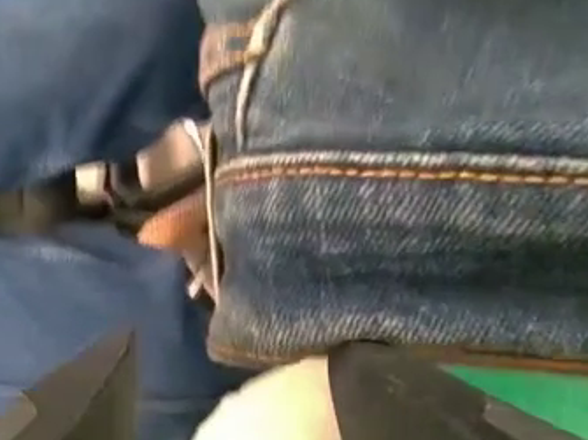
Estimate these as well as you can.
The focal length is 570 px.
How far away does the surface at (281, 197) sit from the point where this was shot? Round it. 4 inches
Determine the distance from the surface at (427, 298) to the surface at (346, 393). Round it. 1 inch
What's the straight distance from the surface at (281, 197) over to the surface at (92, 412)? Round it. 2 inches
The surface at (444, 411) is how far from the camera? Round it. 3 inches
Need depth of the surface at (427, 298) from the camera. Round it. 4 inches
